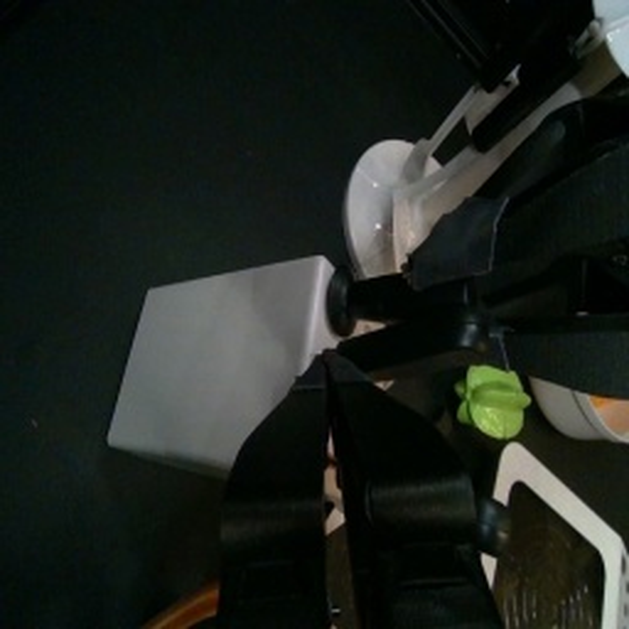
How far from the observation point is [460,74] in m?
0.435

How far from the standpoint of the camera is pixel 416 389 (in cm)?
33.6

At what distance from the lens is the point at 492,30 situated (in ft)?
1.516

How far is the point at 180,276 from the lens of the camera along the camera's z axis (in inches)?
10.31

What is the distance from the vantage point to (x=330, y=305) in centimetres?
15.0

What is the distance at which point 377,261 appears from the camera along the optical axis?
326mm

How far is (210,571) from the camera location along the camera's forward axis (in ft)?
0.790

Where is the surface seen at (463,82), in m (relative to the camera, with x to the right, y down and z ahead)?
(0.168, -0.201, 0.436)

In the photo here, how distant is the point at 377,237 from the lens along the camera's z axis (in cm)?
32.8

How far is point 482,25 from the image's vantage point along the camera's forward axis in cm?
46.1
